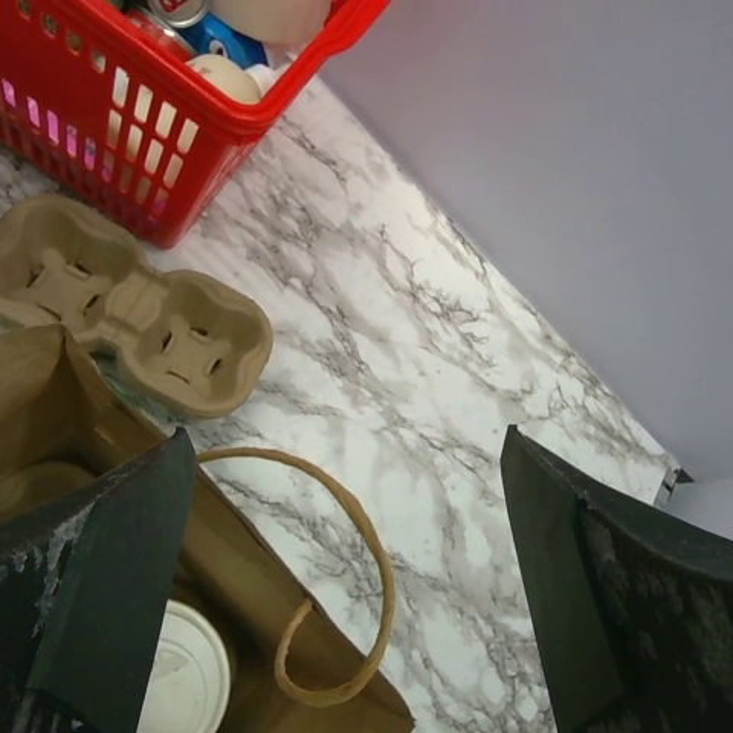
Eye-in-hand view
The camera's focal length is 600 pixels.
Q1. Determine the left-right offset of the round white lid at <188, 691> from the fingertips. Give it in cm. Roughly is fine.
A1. 9 cm left.

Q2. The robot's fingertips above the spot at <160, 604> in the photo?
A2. Yes.

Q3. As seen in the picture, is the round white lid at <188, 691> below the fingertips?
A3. Yes.

